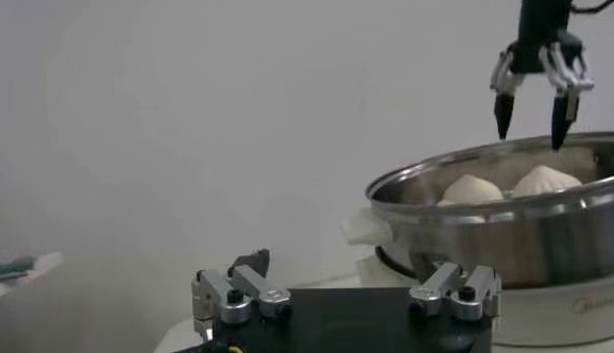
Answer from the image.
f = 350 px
The picture puts the steamer at (531, 230) at a depth of 25.7 cm.
Along the camera's viewing axis, pixel (178, 7) is 64.2 cm out.
The extra depth of pixel (41, 197) over pixel (606, 183) is 44.4 cm.
